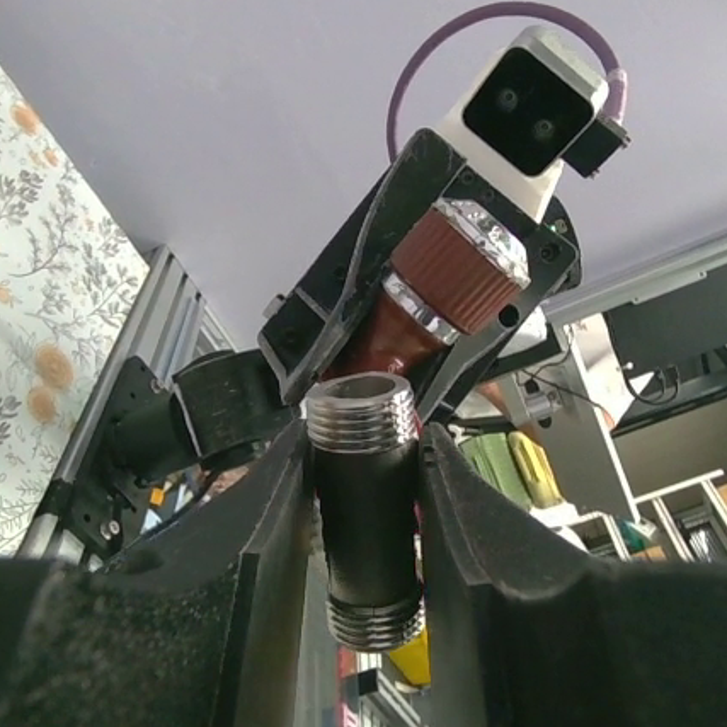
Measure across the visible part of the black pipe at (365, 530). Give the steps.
Actual span ≈ 5.4 cm
Opposite edges: (362, 373), (369, 651)
Span in the image = √((369 - 362)² + (651 - 373)²) = 278 px
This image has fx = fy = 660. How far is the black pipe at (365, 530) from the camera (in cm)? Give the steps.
Distance from the camera = focal length · actual span / span in the image = 660 · 5.4 / 278 = 12.8 cm
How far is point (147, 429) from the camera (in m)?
0.52
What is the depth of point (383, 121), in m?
0.73
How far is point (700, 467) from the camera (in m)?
4.99
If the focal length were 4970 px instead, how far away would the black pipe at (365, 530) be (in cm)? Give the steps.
Distance from the camera = focal length · actual span / span in the image = 4970 · 5.4 / 278 = 96.5 cm
